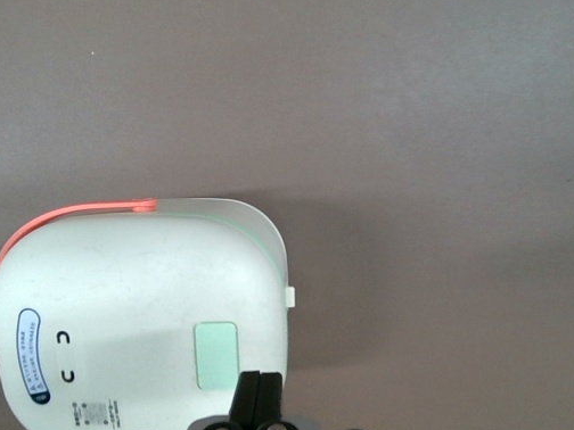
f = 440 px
Operator: Estimate how far from the lens the surface at (90, 251) is. A rough figure will do.
Robot: 263 millimetres.
Operator: How far into the scene is the pale green square panel near (218, 355), counting from the camera? A rough figure will do.
Robot: 273 millimetres.
Operator: In this picture, how far from the camera is the surface at (59, 105)? A rough figure will do.
Robot: 427 millimetres.
Operator: What distance is the surface at (152, 115) from the camera at? A rough figure will do.
Robot: 424 millimetres.
Operator: Check whether the surface at (32, 209) lies at a greater depth than the surface at (206, 322). Answer yes or no.
Robot: Yes.
